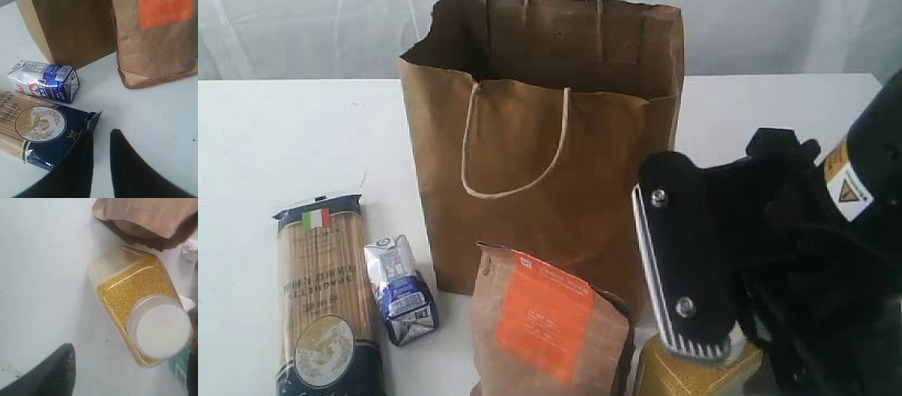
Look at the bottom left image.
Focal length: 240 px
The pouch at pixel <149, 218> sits 9 cm from the gripper's fingertips.
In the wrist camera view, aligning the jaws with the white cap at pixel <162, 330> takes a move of 2 cm to the right and 0 cm up.
